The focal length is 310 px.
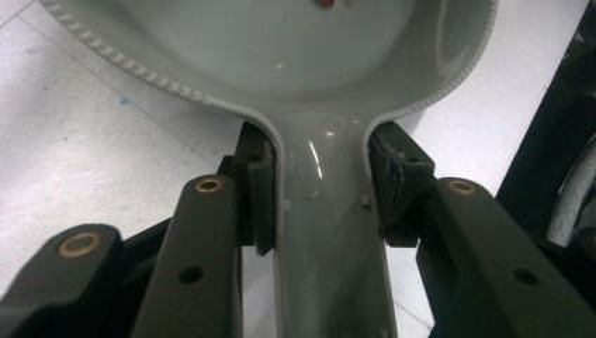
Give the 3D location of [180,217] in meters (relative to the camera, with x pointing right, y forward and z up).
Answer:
(-0.025, 0.064, -0.010)

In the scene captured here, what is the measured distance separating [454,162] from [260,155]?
110 mm

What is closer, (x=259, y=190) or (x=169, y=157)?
(x=259, y=190)

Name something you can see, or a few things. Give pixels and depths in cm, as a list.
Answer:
- pan handle (324, 238): 8.5 cm
- bowl (302, 64): 12.1 cm

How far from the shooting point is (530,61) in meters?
0.17

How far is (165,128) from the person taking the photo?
11.3 centimetres

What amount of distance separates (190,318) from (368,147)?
0.07 metres

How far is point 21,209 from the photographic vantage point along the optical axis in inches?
3.83

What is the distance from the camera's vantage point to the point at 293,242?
0.281 ft

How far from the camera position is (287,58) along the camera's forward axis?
4.70 inches

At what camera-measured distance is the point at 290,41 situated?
0.12 meters

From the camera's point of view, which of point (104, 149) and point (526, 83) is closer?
point (104, 149)

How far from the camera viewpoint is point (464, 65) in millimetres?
110

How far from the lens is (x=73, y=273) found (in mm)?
49

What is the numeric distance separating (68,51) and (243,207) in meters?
0.09

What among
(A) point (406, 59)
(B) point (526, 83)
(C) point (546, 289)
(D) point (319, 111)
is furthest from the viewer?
(B) point (526, 83)

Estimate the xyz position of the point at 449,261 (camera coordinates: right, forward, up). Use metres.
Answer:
(0.033, 0.066, -0.020)

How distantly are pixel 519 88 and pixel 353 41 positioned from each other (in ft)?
0.35
